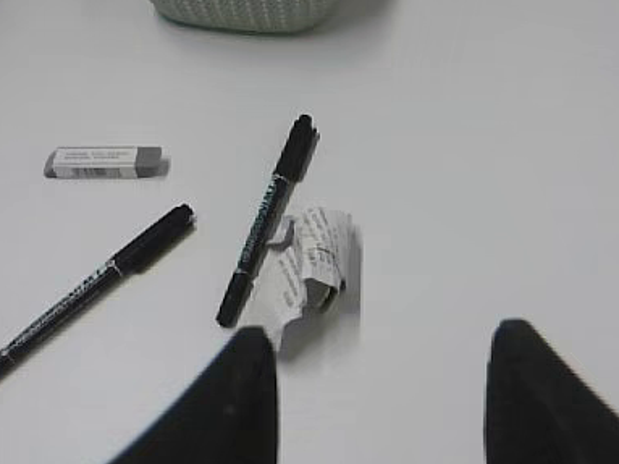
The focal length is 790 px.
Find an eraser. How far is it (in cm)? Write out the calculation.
Location: (70, 160)
Opposite edges: (47, 162), (160, 162)
Apparent span = 160 − 47 = 113 px
Physical span ≈ 6.1 cm
Depth = focal length × physical span / apparent span = 790 × 6.1 / 113 = 42.6 cm
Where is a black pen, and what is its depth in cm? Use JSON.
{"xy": [170, 228], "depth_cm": 40.8}
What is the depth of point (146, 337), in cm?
38.0
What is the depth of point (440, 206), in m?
0.427
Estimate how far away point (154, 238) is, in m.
0.404
